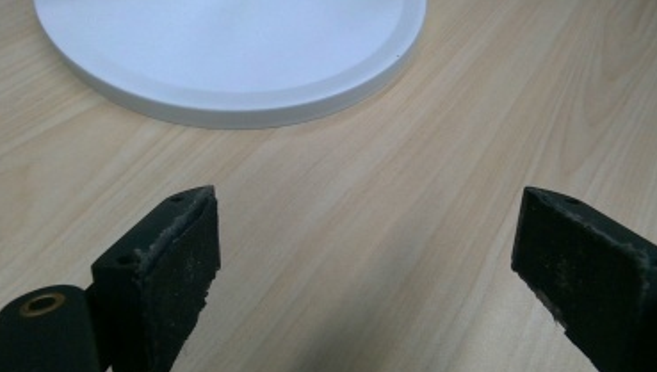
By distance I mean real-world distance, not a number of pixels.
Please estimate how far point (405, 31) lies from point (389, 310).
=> Roughly 0.14 m in a straight line.
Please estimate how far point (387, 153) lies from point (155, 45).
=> Roughly 0.12 m in a straight line.
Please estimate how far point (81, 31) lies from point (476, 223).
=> Roughly 0.20 m in a straight line.
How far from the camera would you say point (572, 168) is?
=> I'd say 0.18 m.
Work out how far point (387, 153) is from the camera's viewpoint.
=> About 0.18 m from the camera.
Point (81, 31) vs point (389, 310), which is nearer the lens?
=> Point (389, 310) is in front.
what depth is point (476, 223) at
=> The camera is 0.16 m from point (476, 223).
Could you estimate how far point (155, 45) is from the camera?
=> About 0.18 m.
